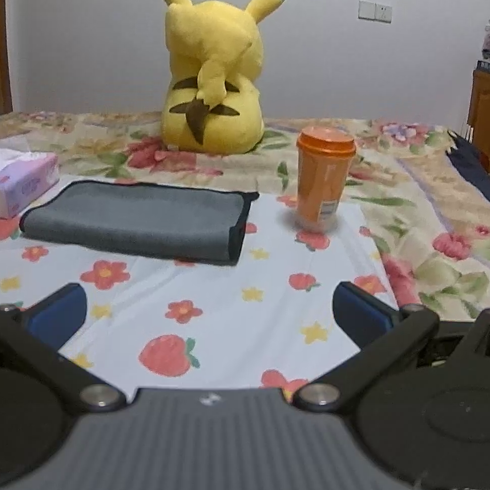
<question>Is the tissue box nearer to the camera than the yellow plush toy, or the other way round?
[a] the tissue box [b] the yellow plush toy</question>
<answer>a</answer>
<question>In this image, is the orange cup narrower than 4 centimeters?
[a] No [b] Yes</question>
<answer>a</answer>
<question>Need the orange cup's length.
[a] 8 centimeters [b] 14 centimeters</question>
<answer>b</answer>
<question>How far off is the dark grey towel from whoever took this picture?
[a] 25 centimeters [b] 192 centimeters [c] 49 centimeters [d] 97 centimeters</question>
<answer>c</answer>
